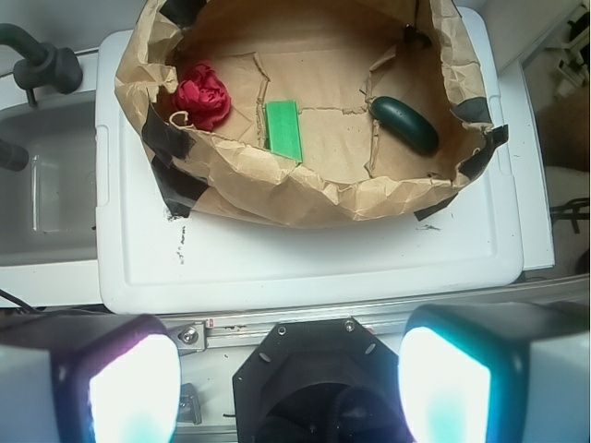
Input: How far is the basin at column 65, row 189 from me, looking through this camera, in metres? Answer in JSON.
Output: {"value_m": 0.307}
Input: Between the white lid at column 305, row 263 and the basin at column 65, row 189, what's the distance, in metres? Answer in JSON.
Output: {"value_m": 0.260}
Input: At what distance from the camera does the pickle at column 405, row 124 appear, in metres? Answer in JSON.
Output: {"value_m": 0.277}
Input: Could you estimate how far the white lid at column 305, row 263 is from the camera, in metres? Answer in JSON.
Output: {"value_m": 0.292}
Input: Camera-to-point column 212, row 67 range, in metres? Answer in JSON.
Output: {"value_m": 0.307}
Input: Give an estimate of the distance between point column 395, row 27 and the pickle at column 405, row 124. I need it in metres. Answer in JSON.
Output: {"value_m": 0.105}
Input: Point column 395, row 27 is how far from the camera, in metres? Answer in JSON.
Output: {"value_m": 0.290}
